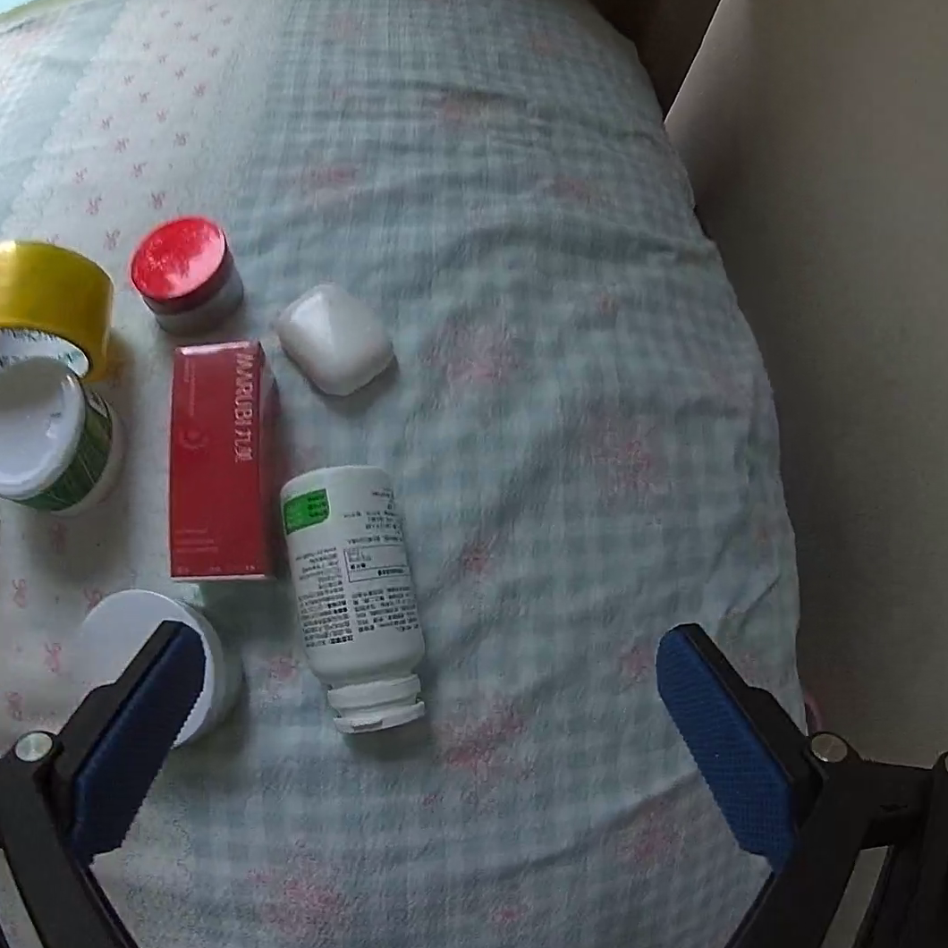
To centre the red carton near 224,390 in the frame, would a right or left pan of the camera help? left
After the wrist spins the camera 180 degrees about its viewing axis, where does the red carton near 224,390 appear, left or right? right
